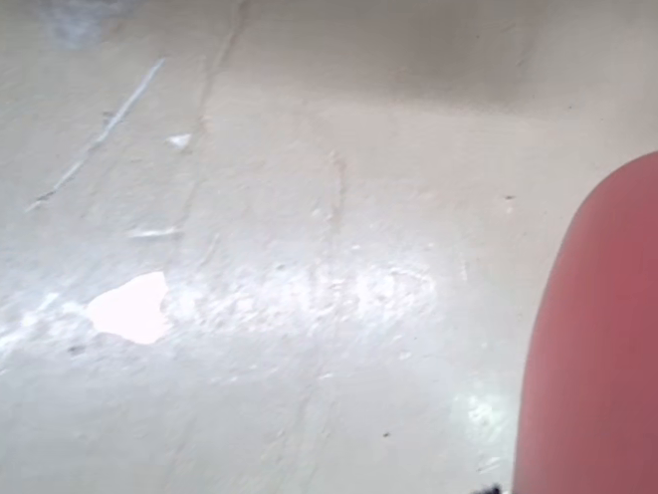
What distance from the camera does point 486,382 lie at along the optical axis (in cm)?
25.0

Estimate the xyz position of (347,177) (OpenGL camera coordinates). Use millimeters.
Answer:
(7, 19, -198)

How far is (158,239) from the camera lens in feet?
0.608

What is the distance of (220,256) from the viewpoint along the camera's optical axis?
7.59 inches

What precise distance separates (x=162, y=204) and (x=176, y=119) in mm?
20

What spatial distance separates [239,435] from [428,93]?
0.108m

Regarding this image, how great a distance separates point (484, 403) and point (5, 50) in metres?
0.182

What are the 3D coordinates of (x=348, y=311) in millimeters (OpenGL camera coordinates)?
(8, -17, -215)

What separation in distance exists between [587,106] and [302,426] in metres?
0.137

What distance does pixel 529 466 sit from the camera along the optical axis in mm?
86

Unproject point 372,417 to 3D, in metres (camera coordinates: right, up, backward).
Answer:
(0.017, -0.052, -0.234)

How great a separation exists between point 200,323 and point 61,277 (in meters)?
0.035

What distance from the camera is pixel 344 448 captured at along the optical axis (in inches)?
9.21

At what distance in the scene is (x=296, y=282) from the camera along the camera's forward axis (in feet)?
0.671

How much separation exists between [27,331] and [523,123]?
0.144 meters

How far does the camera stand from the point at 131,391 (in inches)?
7.79

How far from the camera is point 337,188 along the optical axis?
198 mm

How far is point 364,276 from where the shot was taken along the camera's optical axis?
213 millimetres
